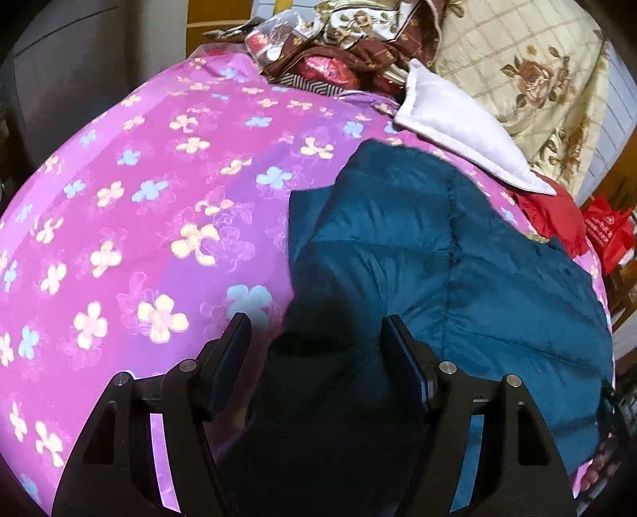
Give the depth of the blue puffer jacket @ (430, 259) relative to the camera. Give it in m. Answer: Somewhere near 0.130 meters.
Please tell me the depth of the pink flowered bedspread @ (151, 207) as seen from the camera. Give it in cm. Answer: 20.3 centimeters, roughly.
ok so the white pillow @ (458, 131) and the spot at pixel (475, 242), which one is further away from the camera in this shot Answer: My answer is the white pillow @ (458, 131).
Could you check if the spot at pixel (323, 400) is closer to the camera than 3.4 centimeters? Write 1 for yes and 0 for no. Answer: 0
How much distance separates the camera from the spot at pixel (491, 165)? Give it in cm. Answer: Its depth is about 39.6 centimeters.
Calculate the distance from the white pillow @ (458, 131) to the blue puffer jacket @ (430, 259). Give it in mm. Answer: Roughly 432 millimeters.
